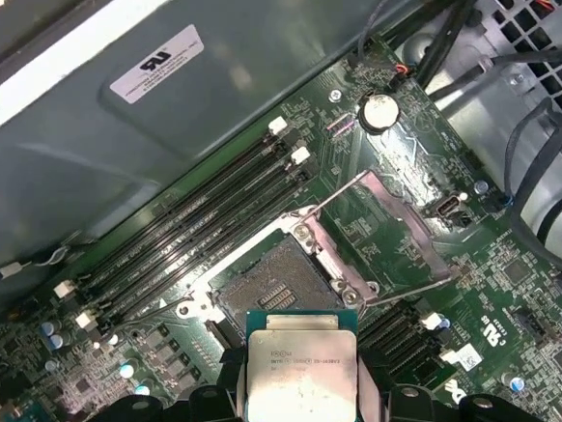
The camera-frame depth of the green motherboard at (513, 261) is 9 in.
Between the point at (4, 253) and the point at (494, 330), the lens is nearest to the point at (4, 253).
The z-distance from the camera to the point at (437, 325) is 8 in.
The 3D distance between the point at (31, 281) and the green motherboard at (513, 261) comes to 11 in.
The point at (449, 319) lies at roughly 9 in from the camera.
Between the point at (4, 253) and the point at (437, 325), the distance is 9 in.
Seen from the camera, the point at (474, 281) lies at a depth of 9 in.
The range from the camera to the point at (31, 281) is 8 in.
